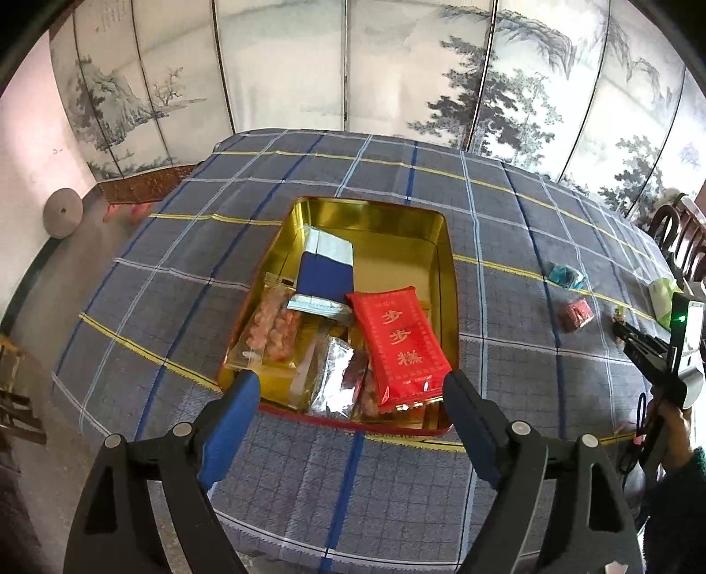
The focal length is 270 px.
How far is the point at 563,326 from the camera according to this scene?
262 mm

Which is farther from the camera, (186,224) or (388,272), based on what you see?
(186,224)

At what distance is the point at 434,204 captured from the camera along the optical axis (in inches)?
15.01

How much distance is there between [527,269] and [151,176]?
1.848 m

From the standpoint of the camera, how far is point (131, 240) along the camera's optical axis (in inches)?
13.37

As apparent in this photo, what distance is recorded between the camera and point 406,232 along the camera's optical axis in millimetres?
322

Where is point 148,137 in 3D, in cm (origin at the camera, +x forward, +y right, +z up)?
(96.7, -110.9, 88.5)

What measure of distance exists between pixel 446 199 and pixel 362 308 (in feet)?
0.917

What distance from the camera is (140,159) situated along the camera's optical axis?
3.537 feet

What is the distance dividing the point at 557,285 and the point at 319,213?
33.5 cm

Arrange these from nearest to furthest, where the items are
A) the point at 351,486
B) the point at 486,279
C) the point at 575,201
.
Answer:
the point at 351,486
the point at 486,279
the point at 575,201

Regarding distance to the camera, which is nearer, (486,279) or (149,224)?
(486,279)

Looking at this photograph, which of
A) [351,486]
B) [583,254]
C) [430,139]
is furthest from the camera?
[430,139]

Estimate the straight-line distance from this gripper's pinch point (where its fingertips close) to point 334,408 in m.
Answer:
0.065

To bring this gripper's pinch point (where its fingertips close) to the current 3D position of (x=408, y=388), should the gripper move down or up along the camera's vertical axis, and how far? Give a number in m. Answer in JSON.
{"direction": "down", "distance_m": 0.023}

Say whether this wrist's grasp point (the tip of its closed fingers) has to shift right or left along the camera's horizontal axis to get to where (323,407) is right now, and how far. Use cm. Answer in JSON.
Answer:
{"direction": "left", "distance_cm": 2.0}

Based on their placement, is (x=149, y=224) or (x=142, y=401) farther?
(x=149, y=224)

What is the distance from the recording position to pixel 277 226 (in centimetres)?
34.5

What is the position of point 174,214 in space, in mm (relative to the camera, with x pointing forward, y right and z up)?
(372, -298, 145)

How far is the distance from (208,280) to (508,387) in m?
0.348

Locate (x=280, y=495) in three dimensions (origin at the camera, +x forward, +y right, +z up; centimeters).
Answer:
(16.9, -5.6, -15.3)

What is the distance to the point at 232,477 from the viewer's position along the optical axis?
17.3cm

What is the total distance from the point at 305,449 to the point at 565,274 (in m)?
0.376

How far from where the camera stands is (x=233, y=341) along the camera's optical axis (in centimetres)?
19.6

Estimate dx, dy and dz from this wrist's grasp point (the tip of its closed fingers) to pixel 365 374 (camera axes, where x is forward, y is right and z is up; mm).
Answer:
(66, 10, -20)

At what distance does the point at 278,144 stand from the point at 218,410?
577 millimetres

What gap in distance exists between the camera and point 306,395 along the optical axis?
19.3cm
